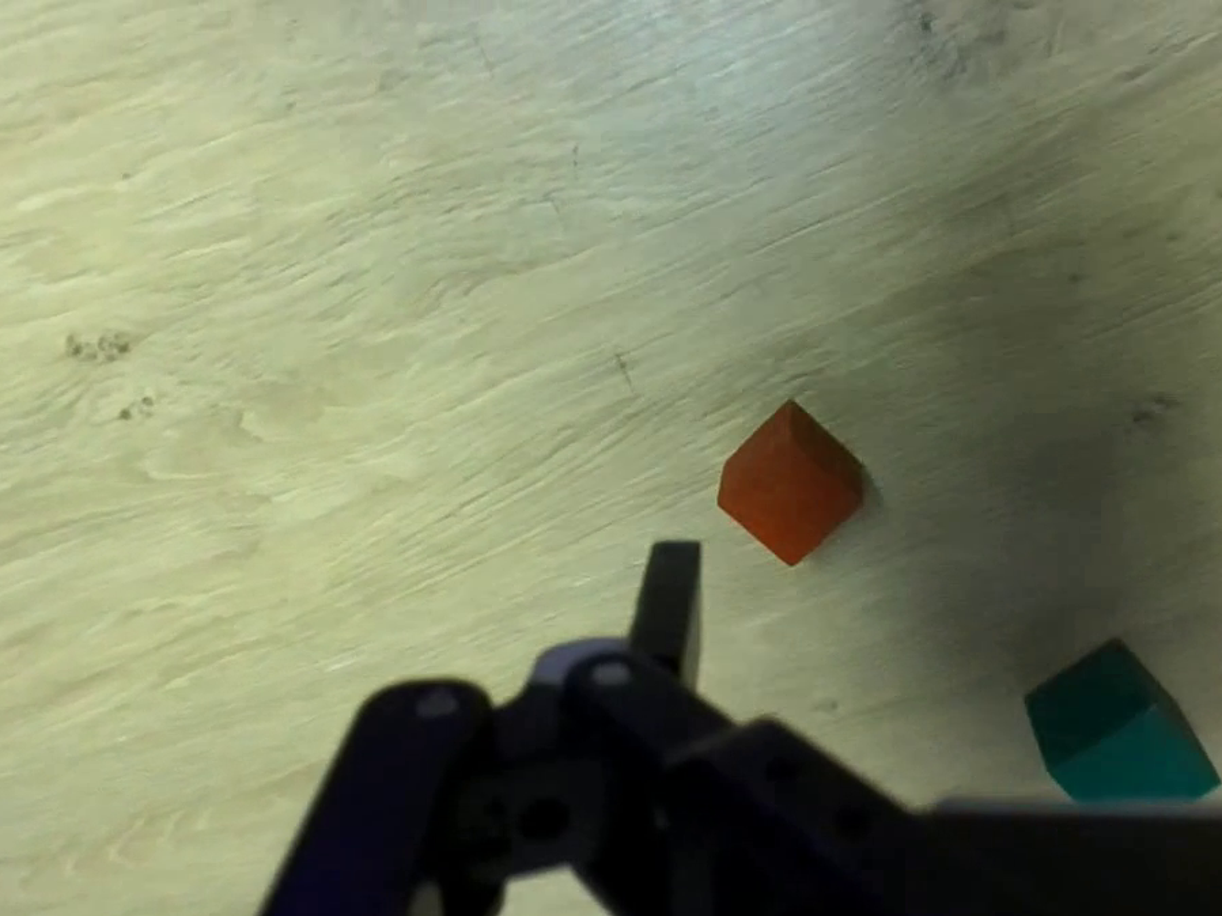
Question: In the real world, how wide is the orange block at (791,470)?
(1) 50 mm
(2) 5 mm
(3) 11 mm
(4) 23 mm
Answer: 1

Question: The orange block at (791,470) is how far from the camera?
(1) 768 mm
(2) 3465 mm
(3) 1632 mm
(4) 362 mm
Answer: 4

